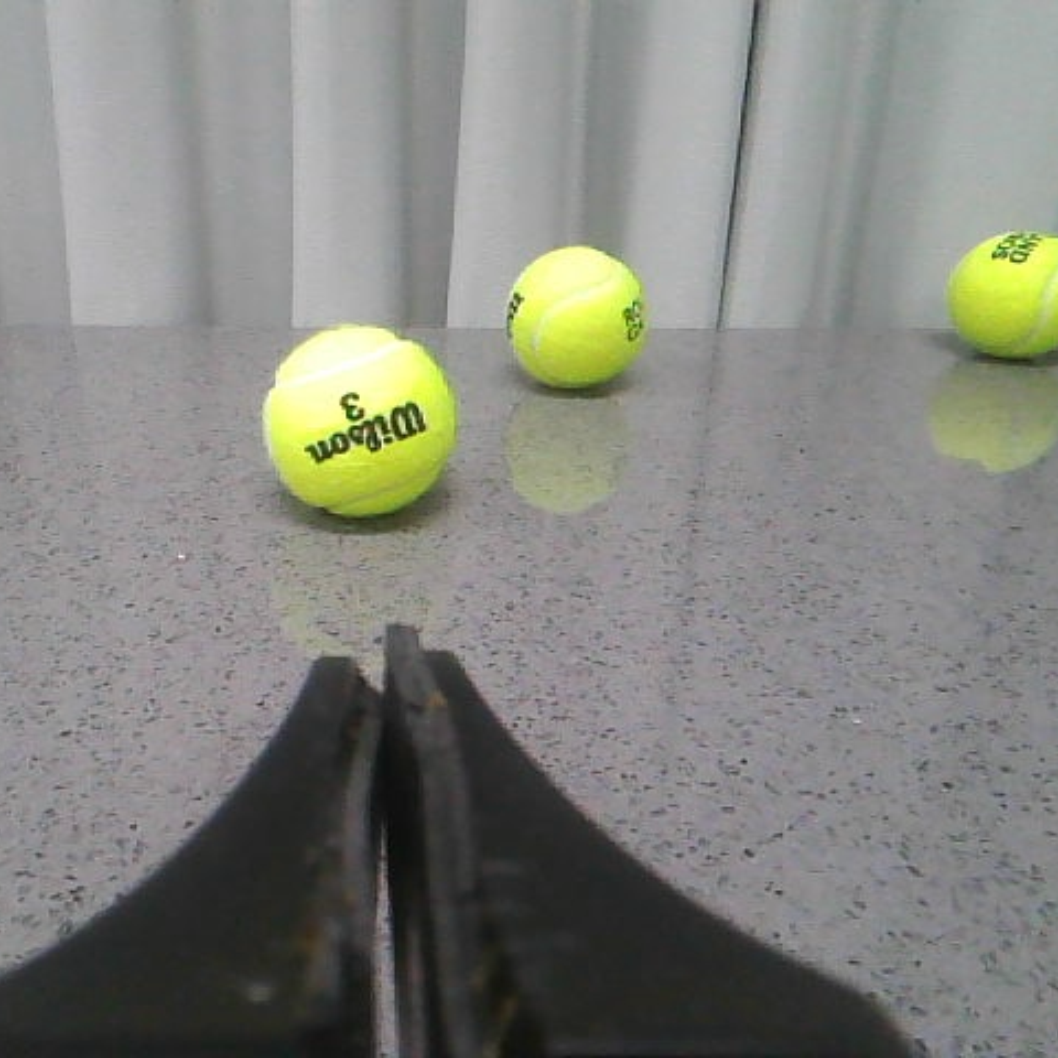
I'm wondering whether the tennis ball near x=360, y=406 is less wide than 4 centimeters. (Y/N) N
